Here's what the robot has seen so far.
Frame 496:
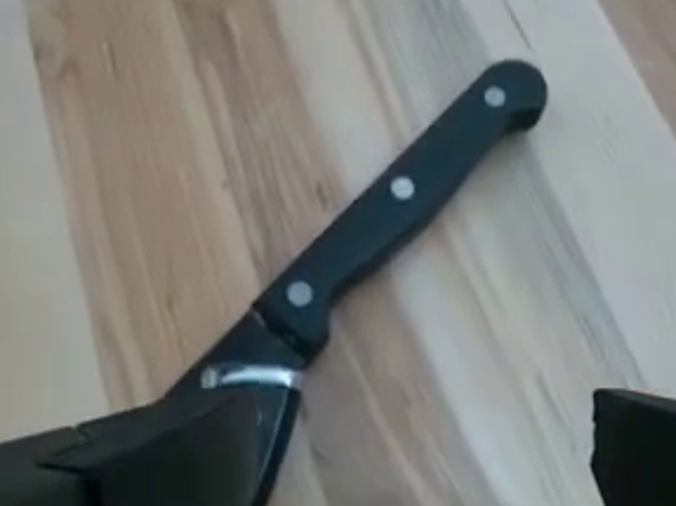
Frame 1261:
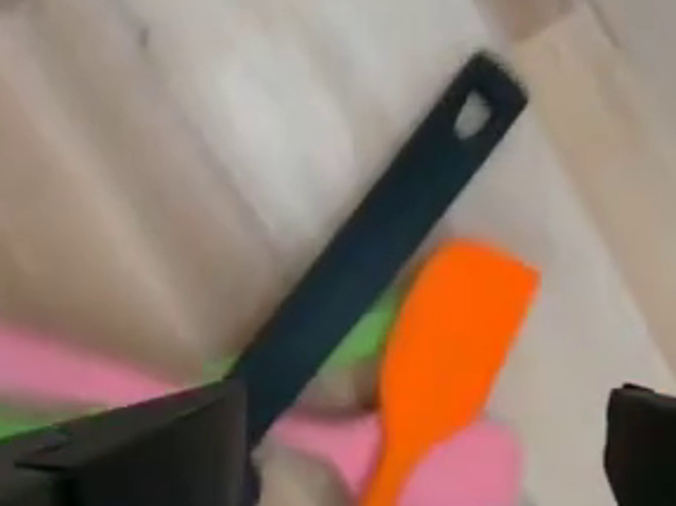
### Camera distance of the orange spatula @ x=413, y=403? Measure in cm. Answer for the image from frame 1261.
I'd say 24.2 centimeters.

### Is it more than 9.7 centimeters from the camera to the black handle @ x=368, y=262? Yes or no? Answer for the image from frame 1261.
yes

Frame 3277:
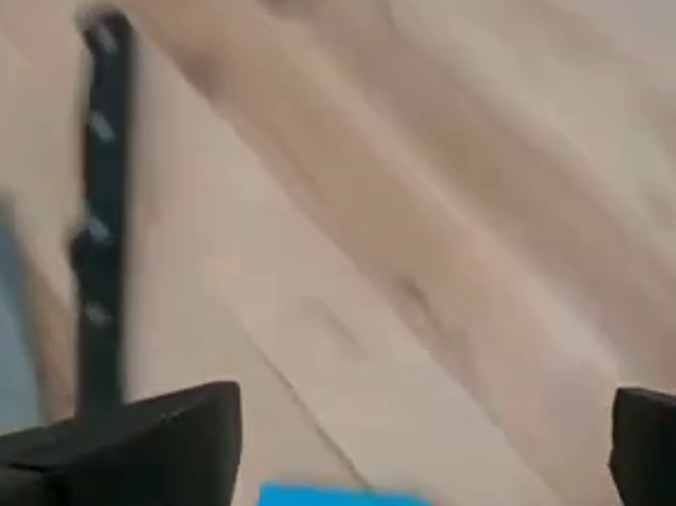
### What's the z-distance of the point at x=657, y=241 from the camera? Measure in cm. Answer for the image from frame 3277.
Approximately 26.3 centimeters.

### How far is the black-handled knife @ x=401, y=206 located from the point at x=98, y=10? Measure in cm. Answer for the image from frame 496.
approx 11.4 centimeters

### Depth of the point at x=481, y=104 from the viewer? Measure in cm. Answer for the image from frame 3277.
The depth is 28.8 centimeters.

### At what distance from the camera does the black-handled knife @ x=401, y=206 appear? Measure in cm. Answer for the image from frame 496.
19.7 centimeters from the camera.

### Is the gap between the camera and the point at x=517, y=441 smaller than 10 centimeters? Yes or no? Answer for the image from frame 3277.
no

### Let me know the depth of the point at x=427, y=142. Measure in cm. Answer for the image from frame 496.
I'd say 20.5 centimeters.

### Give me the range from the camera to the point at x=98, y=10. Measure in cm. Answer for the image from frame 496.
About 23.5 centimeters.

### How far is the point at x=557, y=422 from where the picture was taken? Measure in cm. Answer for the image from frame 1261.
It's about 26.1 centimeters away.

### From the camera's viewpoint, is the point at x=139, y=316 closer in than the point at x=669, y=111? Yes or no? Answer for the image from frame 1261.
yes

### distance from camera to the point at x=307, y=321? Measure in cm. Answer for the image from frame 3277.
It's 26.6 centimeters away.

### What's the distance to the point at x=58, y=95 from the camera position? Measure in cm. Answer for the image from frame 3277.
The point at x=58, y=95 sits about 30.9 centimeters away.

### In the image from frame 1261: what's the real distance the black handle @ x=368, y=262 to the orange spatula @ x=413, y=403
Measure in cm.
About 4.8 centimeters.

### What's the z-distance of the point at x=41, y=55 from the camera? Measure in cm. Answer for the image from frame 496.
Depth: 22.7 centimeters.

